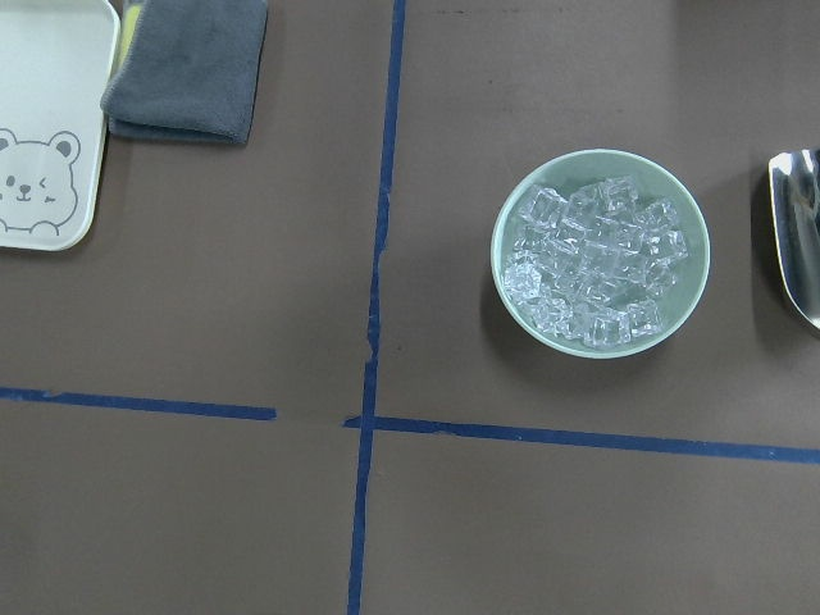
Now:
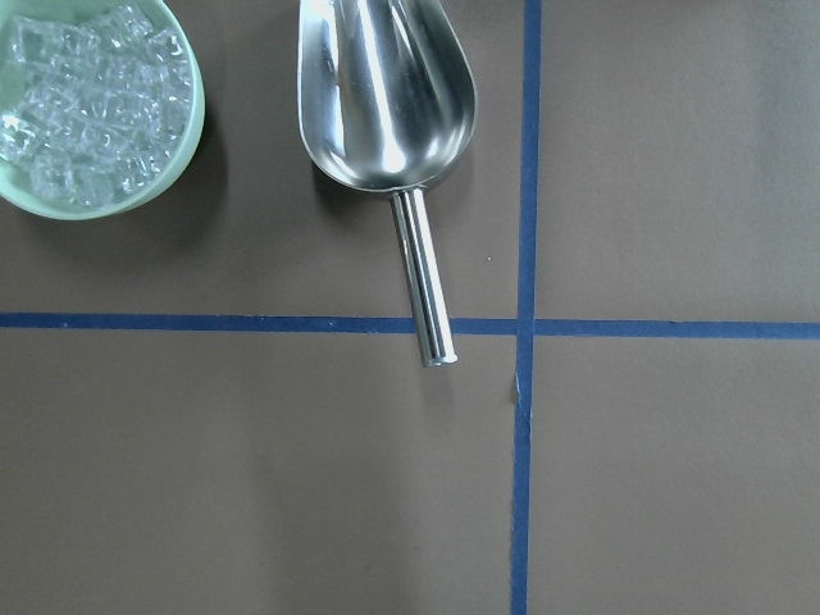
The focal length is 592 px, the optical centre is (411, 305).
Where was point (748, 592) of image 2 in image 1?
out of view
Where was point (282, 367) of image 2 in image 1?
[723, 489]
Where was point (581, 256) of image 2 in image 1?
out of view
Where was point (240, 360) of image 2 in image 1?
[682, 481]
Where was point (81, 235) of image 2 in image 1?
[538, 360]
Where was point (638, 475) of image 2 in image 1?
out of view
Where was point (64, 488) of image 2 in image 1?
[510, 586]
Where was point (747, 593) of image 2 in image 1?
out of view
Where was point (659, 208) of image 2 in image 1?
out of view
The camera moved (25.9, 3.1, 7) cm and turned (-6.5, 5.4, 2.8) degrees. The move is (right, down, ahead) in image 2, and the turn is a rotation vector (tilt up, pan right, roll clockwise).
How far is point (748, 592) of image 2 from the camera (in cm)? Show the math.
Match in image 1: out of view, so can't triangulate
Depth: about 35.5 cm
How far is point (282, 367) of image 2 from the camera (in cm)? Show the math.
Match in image 1: (723, 489)
Lens distortion: small
Corrected for the turn = (723, 489) rotated by (6.5, -5.4, -2.8) degrees = (654, 398)
Parallax in x = 654 - 282 = 372 px
Pixels from centre = 654 - 411 = 243 px
Depth = (focal length * move right - pixels from centre * move ahead) / parallax = (592 * 25.9 - 243 * 7) / 372 = (15332.8 - 1701) / 372 = 13631.8 / 372 = 36.6 cm
